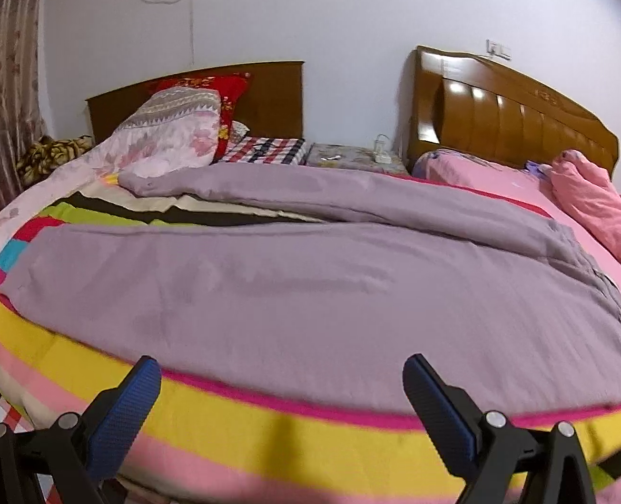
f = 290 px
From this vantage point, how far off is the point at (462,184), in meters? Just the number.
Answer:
0.989
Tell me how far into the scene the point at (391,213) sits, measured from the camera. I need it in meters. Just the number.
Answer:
0.376
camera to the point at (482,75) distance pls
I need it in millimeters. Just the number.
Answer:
1220
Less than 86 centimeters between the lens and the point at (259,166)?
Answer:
yes
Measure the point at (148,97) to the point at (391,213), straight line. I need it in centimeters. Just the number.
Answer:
180.6
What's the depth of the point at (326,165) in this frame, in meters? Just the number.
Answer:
1.301
